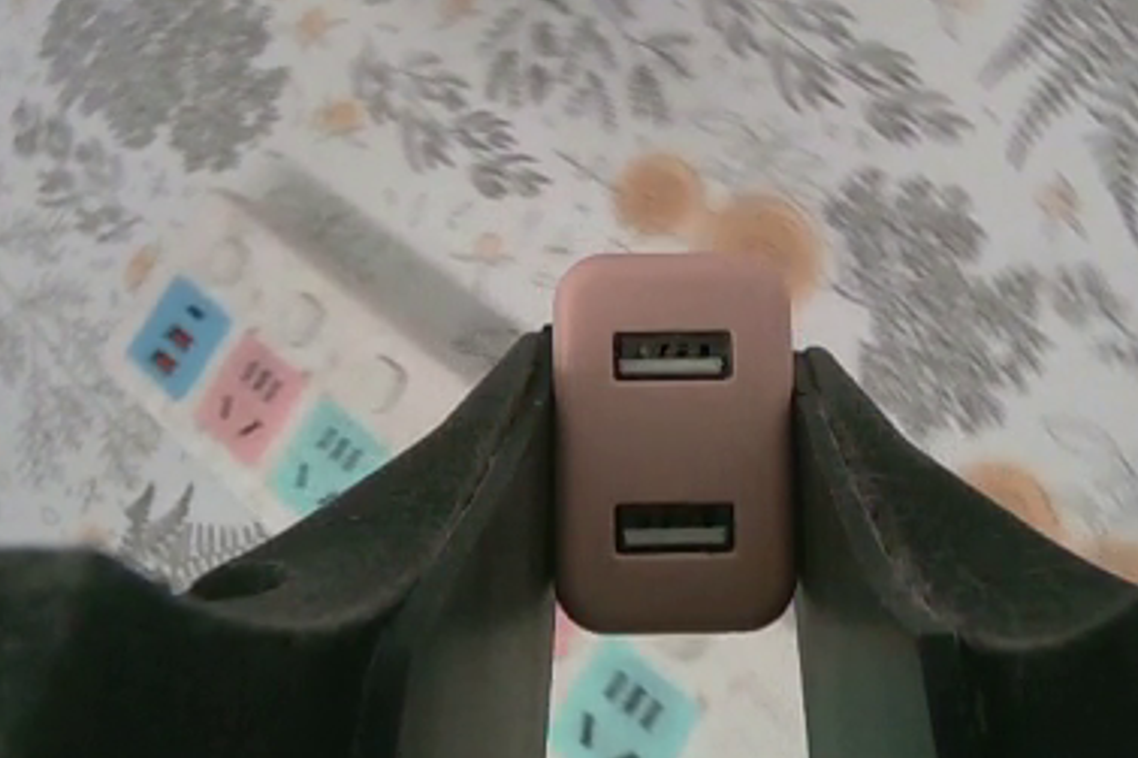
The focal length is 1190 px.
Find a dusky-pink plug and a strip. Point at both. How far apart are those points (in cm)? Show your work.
Dusky-pink plug: pixel (671, 442), depth ~ 12.6 cm
Strip: pixel (252, 372), depth ~ 39.6 cm
Offset across the image ~ 14.8 cm
Depth offset = 39.6 - 12.6 = 27.0 cm
Distance = sqrt(offset across the image**2 + depth offset**2) = sqrt(14.8**2 + 27.0**2) = 30.8 cm
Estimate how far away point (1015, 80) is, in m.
0.359
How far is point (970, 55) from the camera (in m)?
0.366
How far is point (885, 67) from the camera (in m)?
0.376
